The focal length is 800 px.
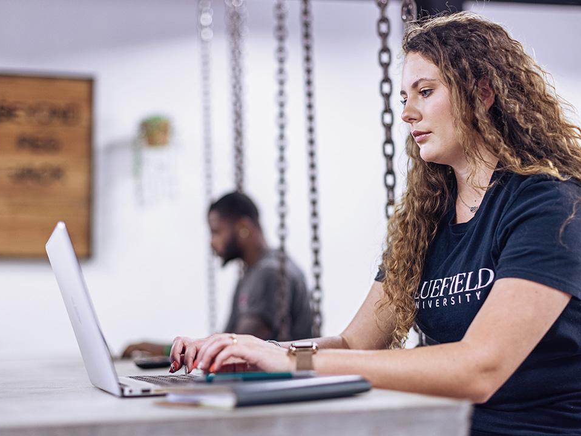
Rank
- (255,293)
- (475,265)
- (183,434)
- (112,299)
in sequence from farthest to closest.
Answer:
(112,299)
(255,293)
(475,265)
(183,434)

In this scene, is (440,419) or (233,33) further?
(233,33)

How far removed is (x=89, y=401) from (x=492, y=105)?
100 cm

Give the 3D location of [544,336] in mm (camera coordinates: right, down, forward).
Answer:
(437, 204, 1369)

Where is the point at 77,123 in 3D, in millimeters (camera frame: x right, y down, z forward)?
(-1338, -596, 5035)

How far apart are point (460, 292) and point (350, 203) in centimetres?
398

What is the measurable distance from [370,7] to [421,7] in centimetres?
187

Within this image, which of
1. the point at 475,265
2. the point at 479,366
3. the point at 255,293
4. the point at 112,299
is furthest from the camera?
the point at 112,299

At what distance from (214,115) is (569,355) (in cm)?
417

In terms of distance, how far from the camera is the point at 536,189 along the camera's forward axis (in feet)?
4.65

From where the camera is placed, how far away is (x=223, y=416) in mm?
867

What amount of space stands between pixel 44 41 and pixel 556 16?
339 centimetres

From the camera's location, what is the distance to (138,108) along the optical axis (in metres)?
5.20

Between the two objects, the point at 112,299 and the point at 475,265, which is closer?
the point at 475,265

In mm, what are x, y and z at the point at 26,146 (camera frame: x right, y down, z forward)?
(-1634, -444, 4954)

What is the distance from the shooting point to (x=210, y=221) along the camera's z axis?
4.04 meters

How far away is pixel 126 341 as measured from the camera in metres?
5.04

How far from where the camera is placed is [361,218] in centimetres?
548

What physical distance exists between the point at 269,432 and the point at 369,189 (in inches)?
184

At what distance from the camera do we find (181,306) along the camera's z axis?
204 inches

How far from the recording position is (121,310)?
5.08 metres

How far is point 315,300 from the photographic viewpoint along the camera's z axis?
8.68 feet

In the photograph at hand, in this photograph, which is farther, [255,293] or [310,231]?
[310,231]
